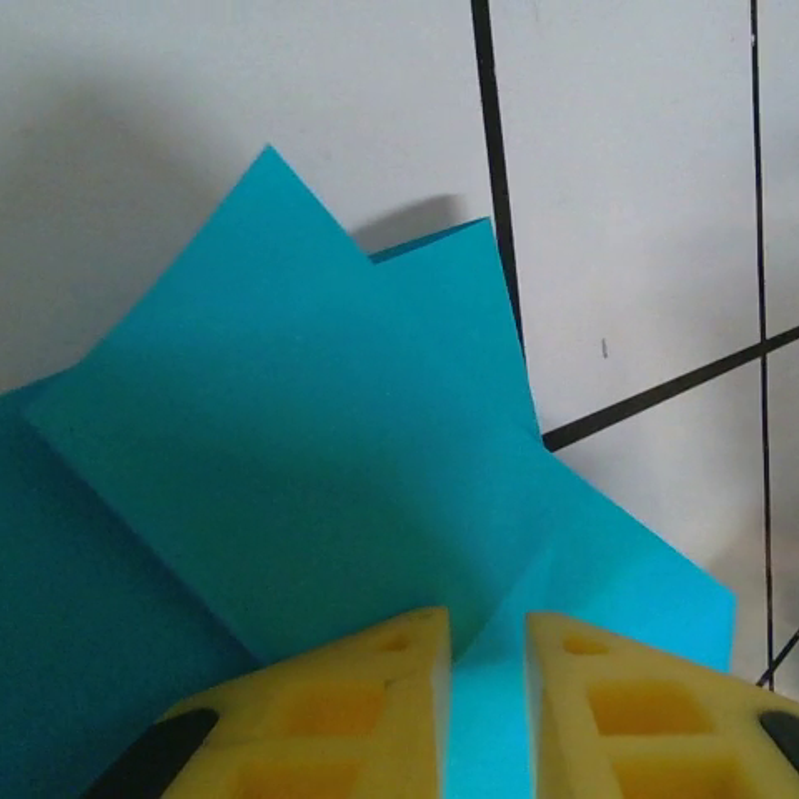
What depth would a depth sensor at the camera report for the thin cyan-blue paper sheet at pixel (303,450) in meters? Answer in a sentence. -> Along the camera's viewing axis, the thin cyan-blue paper sheet at pixel (303,450) is 0.075 m out.
how far left right up down to get on the thin cyan-blue paper sheet at pixel (303,450)
Answer in meters. Answer in a sentence. -> Centering the claw on the thin cyan-blue paper sheet at pixel (303,450) means moving it 0.021 m left and 0.034 m up.
